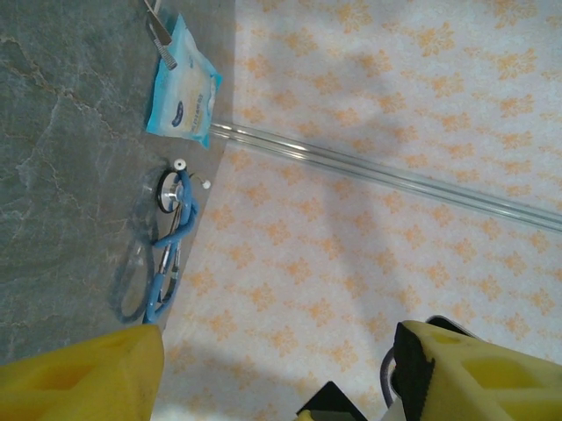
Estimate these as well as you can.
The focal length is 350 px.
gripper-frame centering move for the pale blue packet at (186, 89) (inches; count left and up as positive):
[+3.5, +1.4]
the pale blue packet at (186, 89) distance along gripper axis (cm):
26.1
